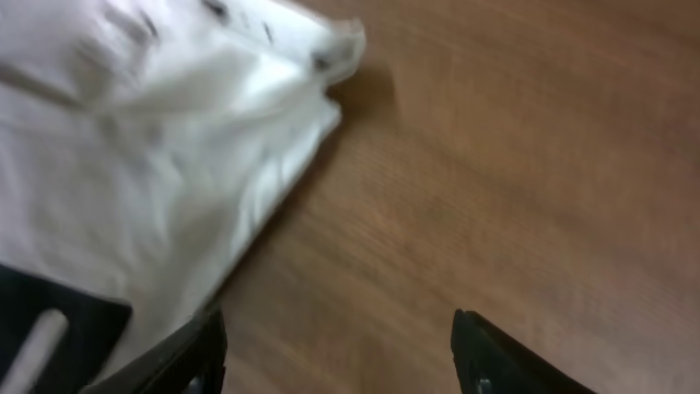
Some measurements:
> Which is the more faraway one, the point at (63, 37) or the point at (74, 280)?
point at (63, 37)
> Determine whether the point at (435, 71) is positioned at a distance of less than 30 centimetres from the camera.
yes
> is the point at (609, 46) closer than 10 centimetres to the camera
no
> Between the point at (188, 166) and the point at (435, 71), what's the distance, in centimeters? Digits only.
13.0
